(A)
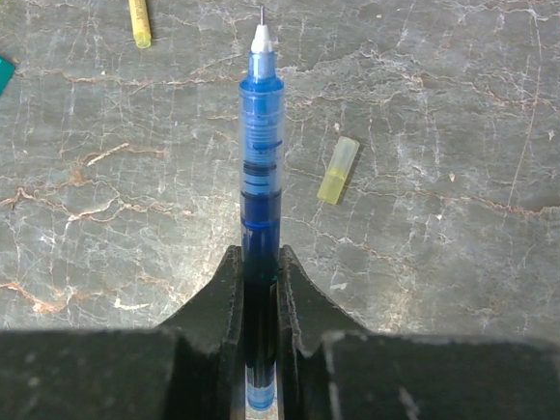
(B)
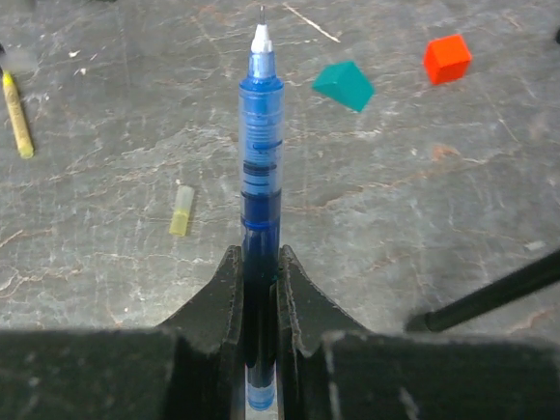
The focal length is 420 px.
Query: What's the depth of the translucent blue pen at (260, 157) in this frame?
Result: 8.8 cm
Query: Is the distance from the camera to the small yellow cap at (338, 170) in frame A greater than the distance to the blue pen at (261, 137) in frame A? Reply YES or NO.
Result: YES
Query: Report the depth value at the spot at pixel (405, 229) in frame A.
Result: 24.3 cm
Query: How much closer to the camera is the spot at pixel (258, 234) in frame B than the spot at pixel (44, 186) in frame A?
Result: 18.9 cm
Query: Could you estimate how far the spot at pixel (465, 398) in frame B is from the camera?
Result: 3.2 cm
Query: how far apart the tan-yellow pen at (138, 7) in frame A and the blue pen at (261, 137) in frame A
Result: 24.6 cm
